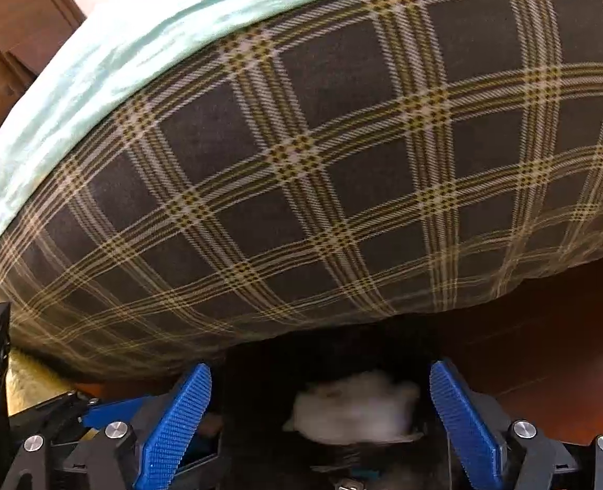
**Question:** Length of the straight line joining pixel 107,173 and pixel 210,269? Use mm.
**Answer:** 49

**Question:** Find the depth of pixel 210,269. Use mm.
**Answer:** 111

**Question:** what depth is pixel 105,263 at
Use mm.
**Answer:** 108

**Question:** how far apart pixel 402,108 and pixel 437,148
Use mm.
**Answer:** 15

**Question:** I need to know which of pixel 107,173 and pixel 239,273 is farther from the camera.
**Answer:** pixel 239,273

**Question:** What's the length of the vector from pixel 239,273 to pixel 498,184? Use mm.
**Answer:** 91

